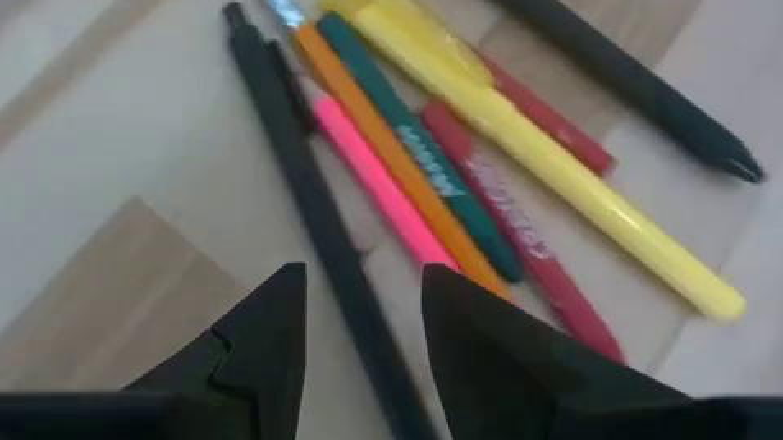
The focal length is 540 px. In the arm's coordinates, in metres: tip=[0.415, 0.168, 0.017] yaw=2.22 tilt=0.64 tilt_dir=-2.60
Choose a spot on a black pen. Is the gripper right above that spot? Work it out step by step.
Black pen: pixel (314, 206)
Where the gripper would land: (351, 293)
Offset right in the picture ≈ -0.009 m
Offset up in the picture ≈ 0.022 m
Picture right, in the arm's axes = (cos(yaw), sin(yaw)) = (cos(2.22), sin(2.22)) = (-0.605, 0.797)
Picture up, in the arm's axes = (-sin(yaw), cos(yaw)) = (-0.797, -0.605)
Move = offset right * picture right + offset up * picture up = -0.009 * (-0.605, 0.797) + 0.022 * (-0.797, -0.605) = (-0.012, -0.020) m
Goal = tip + move = (0.415, 0.168) + (-0.012, -0.020) = (0.403, 0.148) m
Length of the move = sqrt((-0.012)^2 + (-0.020)^2) = 0.023 m
Lined up (within 0.02 m)? 0.023 >= 0.02, so no
